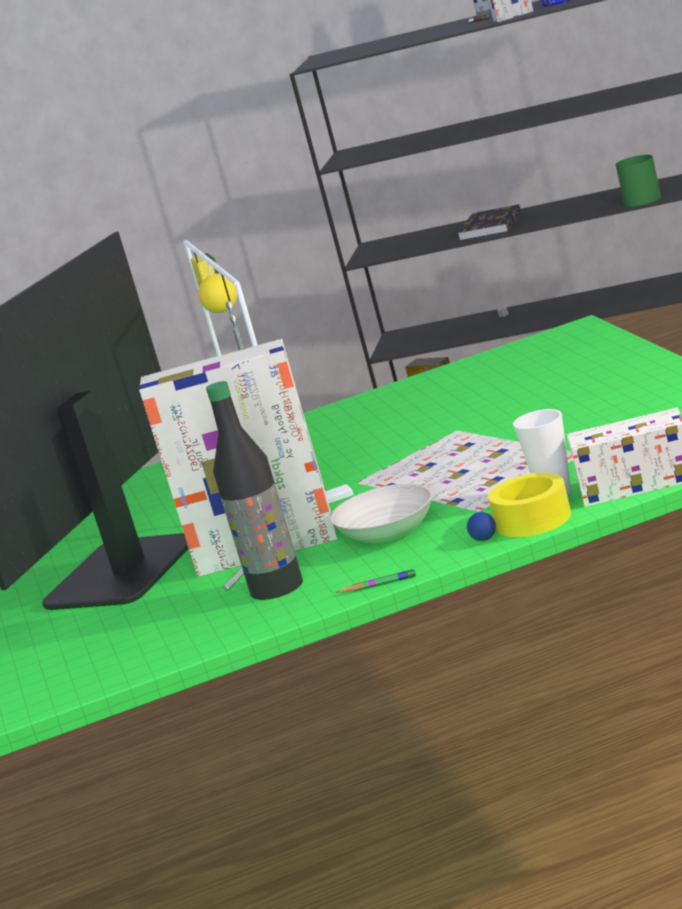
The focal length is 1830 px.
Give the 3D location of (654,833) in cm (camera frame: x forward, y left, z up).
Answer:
(302.1, -51.9, -62.8)

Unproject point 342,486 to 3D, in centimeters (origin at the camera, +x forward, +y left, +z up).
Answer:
(278.7, -0.2, -4.9)

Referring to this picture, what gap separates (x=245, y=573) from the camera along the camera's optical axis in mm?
2492

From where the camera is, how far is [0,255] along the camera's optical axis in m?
4.62

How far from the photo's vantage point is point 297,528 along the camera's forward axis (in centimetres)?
261.4

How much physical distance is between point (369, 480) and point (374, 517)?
0.19 meters

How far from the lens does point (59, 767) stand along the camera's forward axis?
12.516 feet

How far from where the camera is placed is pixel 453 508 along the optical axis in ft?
8.60

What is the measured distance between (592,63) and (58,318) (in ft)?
11.03

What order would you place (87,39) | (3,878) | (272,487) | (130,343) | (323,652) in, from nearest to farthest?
(272,487), (130,343), (3,878), (323,652), (87,39)

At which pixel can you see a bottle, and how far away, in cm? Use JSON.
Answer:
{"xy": [251, 504], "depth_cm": 243.8}

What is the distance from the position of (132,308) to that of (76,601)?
0.48 metres

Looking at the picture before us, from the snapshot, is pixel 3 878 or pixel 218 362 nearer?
pixel 218 362

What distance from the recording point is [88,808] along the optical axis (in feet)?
11.86

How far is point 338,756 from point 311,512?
3.499 ft

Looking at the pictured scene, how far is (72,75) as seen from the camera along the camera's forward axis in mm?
4665

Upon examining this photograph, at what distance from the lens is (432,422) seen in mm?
2995

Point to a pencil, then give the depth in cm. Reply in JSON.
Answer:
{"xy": [379, 581], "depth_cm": 242.6}

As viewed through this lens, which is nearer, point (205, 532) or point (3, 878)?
point (205, 532)
